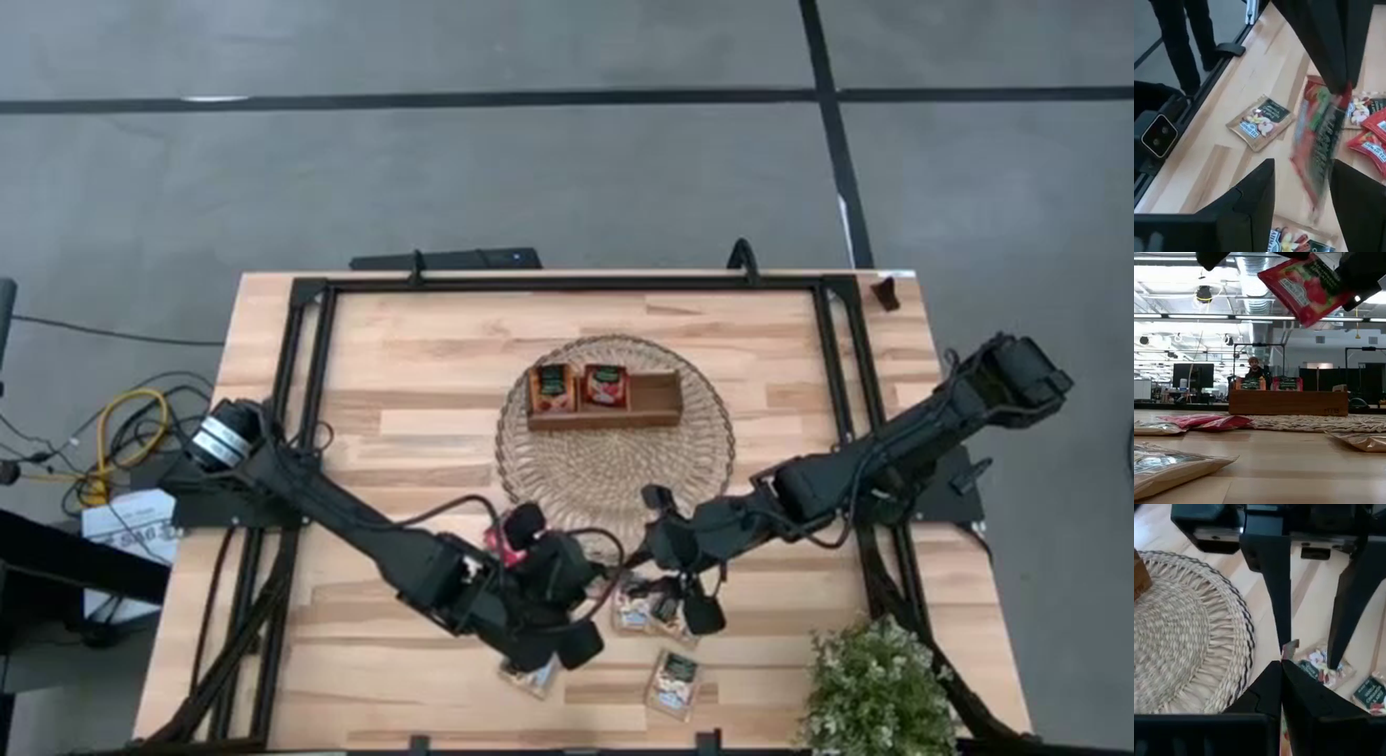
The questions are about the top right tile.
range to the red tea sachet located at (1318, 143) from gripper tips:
14 mm
